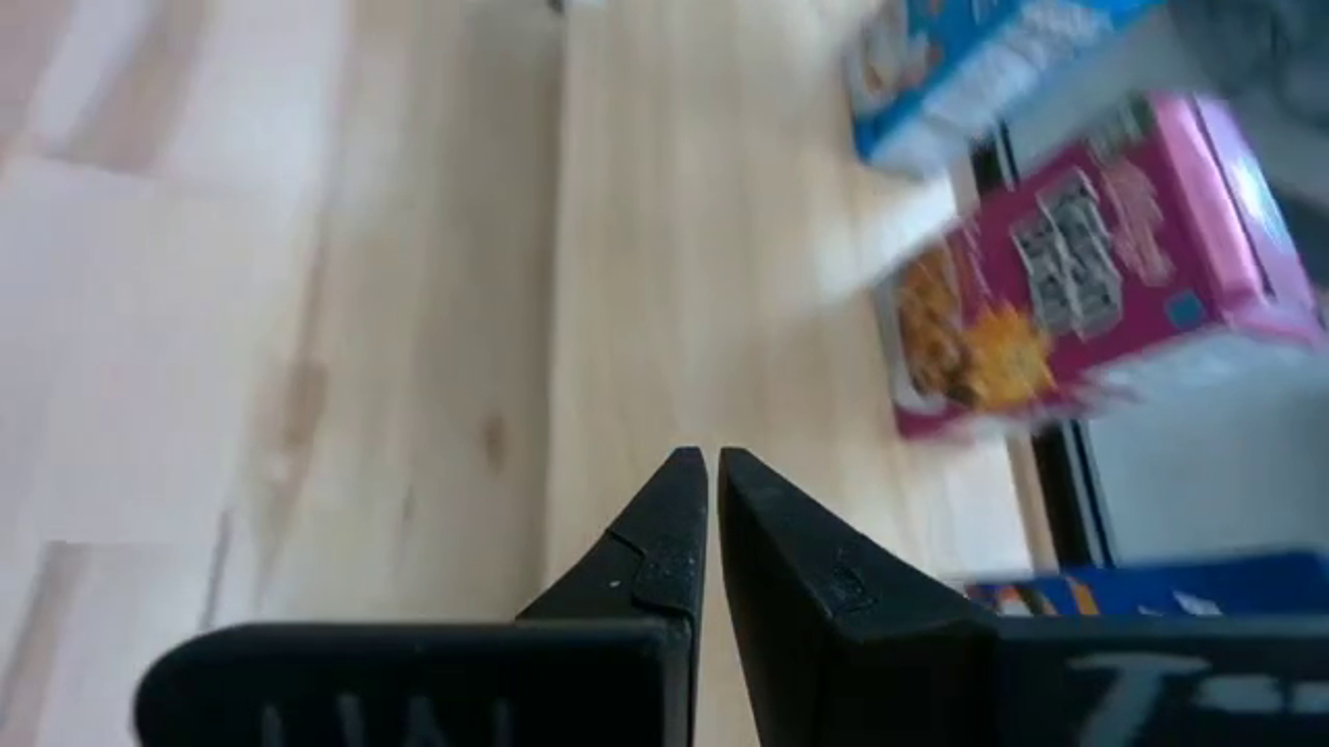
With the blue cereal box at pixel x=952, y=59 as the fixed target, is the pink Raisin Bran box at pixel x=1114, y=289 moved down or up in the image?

Up.

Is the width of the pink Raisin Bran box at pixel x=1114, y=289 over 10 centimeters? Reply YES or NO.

NO.

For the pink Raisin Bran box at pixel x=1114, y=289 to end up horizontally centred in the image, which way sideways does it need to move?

Left.

